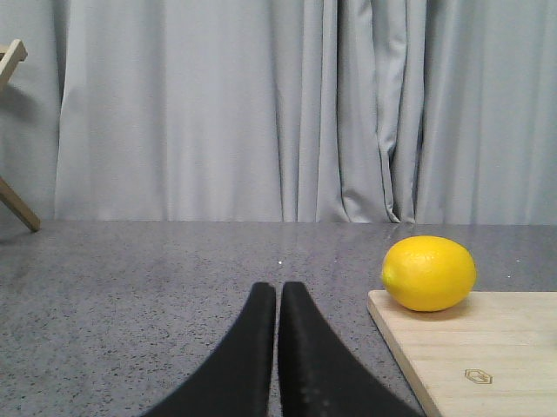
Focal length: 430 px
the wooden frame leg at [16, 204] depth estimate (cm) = 59.4
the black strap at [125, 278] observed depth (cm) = can't see any black strap
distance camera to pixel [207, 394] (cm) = 6.6
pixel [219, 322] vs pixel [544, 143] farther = pixel [544, 143]
